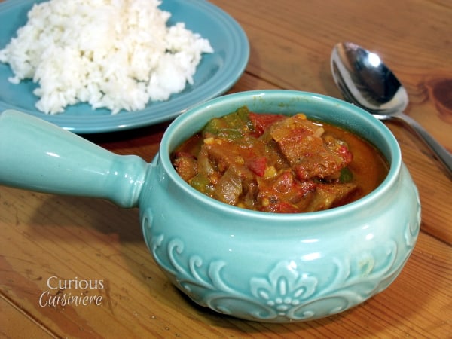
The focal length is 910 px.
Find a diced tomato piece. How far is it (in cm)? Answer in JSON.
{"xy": [264, 120], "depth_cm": 46.1}
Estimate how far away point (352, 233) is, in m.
0.397
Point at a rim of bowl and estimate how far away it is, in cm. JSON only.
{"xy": [275, 96], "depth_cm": 46.7}
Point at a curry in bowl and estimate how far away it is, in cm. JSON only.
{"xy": [279, 162], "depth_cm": 43.4}
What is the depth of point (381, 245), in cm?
40.4
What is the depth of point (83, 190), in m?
0.435
